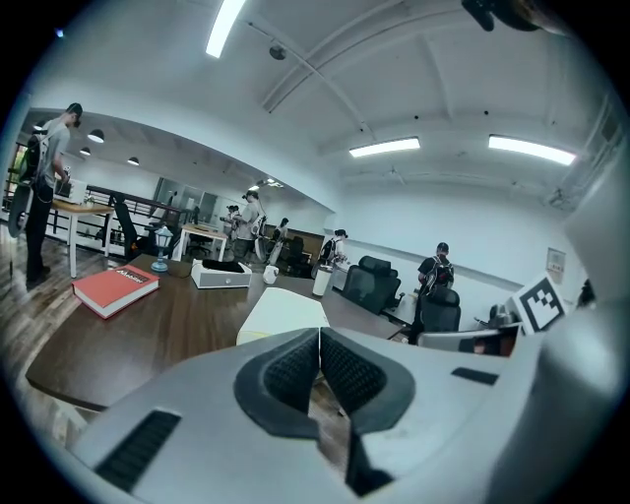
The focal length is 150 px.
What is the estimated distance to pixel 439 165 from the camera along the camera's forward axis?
2075mm

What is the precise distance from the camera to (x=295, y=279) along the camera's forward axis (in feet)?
3.662

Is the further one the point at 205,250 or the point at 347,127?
the point at 205,250

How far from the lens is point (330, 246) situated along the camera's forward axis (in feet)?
9.494

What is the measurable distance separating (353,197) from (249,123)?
2.946 metres

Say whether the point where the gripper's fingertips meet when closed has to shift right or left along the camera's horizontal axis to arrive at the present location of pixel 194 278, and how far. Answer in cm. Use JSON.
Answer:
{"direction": "left", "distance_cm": 53.0}

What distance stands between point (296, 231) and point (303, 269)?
5.224ft

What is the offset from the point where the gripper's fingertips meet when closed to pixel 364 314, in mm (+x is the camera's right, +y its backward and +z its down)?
(260, -664, 291)

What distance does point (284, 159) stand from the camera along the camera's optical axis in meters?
2.779

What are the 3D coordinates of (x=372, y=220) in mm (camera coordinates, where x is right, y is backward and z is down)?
(1299, -3289, -749)

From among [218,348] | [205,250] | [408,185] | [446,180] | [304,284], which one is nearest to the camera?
[218,348]

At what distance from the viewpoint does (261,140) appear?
7.749 feet

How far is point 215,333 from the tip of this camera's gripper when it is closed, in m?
0.376

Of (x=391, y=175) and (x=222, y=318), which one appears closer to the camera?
(x=222, y=318)

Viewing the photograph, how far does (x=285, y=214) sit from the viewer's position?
212.87 inches

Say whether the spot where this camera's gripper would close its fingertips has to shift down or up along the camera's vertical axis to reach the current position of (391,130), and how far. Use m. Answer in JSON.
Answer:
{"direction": "up", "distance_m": 2.143}

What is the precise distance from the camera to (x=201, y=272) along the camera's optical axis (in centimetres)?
48.5

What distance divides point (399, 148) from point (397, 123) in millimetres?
586

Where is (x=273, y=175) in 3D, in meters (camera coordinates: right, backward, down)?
(-0.876, -2.720, -1.559)

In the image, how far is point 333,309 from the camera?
28.84 inches

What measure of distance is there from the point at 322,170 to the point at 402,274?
9.950 ft

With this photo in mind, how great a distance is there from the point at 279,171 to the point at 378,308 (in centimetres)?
297.8

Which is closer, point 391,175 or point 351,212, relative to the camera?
point 391,175

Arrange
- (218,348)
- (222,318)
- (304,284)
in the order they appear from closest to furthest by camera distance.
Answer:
(218,348)
(222,318)
(304,284)

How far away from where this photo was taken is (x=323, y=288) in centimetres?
86.4

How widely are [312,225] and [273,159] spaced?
2.345 m

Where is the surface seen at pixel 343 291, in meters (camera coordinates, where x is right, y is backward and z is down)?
(0.273, -1.497, 0.404)
